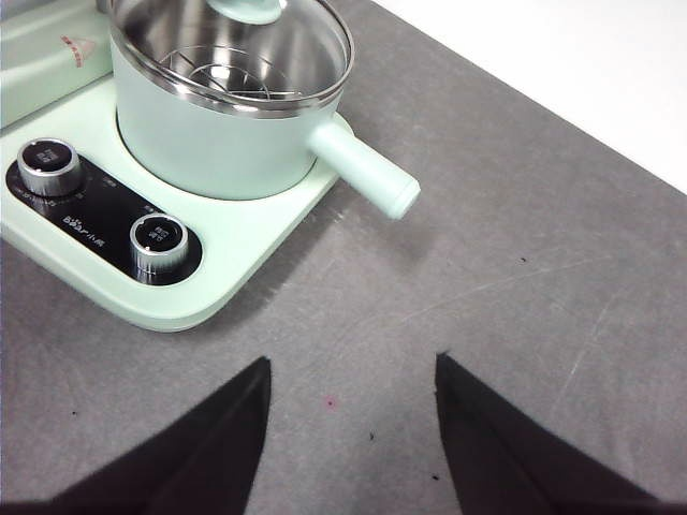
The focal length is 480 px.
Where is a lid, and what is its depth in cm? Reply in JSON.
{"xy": [247, 58], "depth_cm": 37.7}
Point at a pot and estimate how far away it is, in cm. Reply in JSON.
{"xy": [253, 129], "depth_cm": 29.6}
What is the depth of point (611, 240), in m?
0.555
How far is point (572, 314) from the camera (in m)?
0.473
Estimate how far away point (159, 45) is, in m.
0.346
